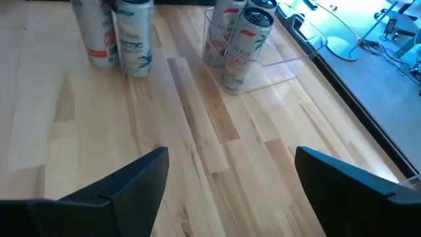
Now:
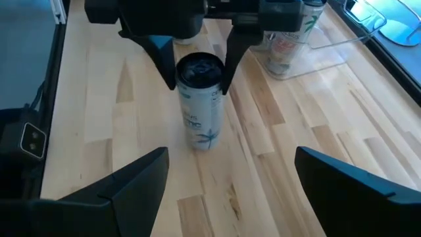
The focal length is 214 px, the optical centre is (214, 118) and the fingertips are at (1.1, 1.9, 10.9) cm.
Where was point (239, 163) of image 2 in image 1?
[193, 184]
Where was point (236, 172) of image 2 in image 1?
[189, 194]
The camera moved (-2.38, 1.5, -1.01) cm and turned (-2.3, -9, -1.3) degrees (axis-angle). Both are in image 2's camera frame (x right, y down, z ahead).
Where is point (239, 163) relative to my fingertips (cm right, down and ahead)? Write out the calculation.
In image 1: (193, 184)
Lens distortion: small
With the camera's turn undone = (193, 184) rotated by (2.3, 9, 1.3) degrees = (225, 174)
Shift in x = 225 − 239 = -14 px
Pixels from centre = 225 − 214 = 11 px
Depth = (focal length × move right − pixels from centre × move ahead) / shift = (214 × (-2.38) − 11 × (-1.01)) / (-14) = (-509.32 − (-11.11)) / (-14) = -498.21 / (-14) = 35.6 cm
Right of the camera = (x − centre x) × depth / focal length = (239 − 214) × 35.6 / 214 = 4.2 cm
Down from the camera = (y − centre y) × depth / focal length = (163 − 118) × 35.6 / 214 = 7.5 cm
From the fingertips = (right, down, depth) − fingertips = (4.2, 7.5, 35.6) − (1.1, 1.9, 10.9) = (3.1, 5.6, 24.7) cm
Between the fingers? no
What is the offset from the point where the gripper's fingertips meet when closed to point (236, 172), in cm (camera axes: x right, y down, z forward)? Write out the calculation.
In image 1: (189, 194)
Lens distortion: small
With the camera's turn undone = (189, 194) rotated by (2.3, 9, 1.3) degrees = (221, 184)
Shift in x = 221 − 236 = -15 px
Pixels from centre = 221 − 214 = 7 px
Depth = (focal length × move right − pixels from centre × move ahead) / shift = (214 × (-2.38) − 7 × (-1.01)) / (-15) = (-509.32 − (-7.07)) / (-15) = -502.25 / (-15) = 33.5 cm
Right of the camera = (x − centre x) × depth / focal length = (236 − 214) × 33.5 / 214 = 3.4 cm
Down from the camera = (y − centre y) × depth / focal length = (172 − 118) × 33.5 / 214 = 8.5 cm
From the fingertips = (right, down, depth) − fingertips = (3.4, 8.5, 33.5) − (1.1, 1.9, 10.9) = (2.3, 6.6, 22.6) cm
Between the fingers? no
